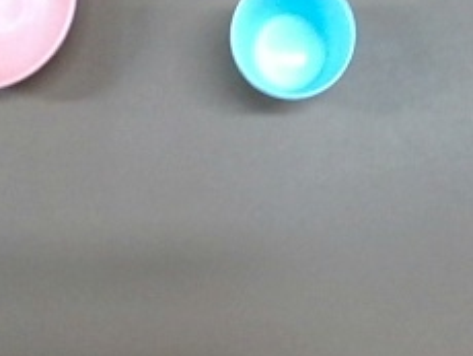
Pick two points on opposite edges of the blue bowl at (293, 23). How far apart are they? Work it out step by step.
Real size ≈ 8.1 cm
Edge pixels: (231, 36), (354, 36)
Size in pixels = 354 − 231 = 123 px
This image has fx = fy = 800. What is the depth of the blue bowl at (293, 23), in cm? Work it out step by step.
Distance = focal length × real size / size in pixels = 800 × 8.1 / 123 = 52.7 cm
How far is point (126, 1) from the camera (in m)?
0.563
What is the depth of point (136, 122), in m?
0.573
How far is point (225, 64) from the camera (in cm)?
57.1
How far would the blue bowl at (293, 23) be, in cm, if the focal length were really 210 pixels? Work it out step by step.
Distance = focal length × real size / size in pixels = 210 × 8.1 / 123 = 13.8 cm
